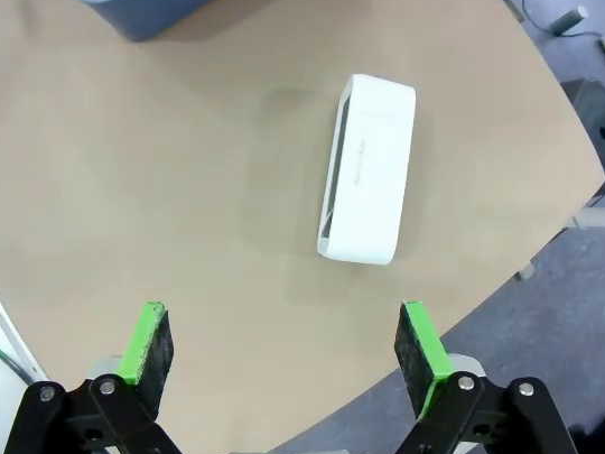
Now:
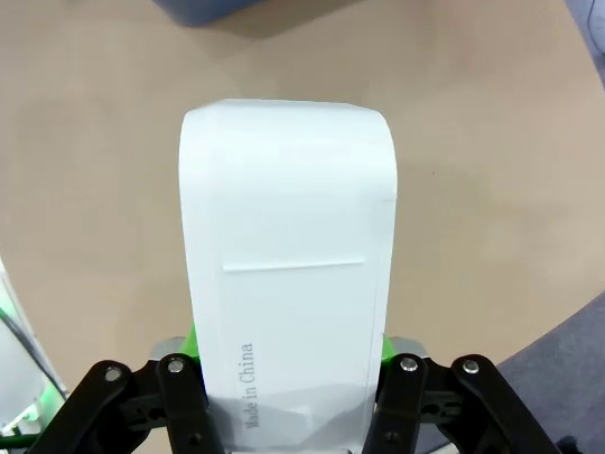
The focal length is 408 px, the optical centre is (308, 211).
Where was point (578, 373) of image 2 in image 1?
[583, 341]
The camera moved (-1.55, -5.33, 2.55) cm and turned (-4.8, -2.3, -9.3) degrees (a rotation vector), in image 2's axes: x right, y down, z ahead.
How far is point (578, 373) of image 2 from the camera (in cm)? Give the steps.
Same point in image 1: (583, 341)
Lens distortion: too large to triangulate
Depth: about 106.7 cm
